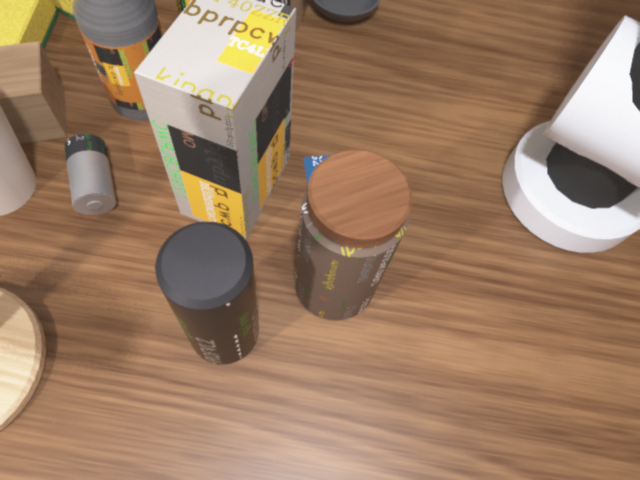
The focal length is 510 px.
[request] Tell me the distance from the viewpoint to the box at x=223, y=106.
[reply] 11.3 inches
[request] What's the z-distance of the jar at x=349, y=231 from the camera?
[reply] 11.0 inches
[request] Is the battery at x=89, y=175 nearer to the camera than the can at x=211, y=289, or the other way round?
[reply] The can
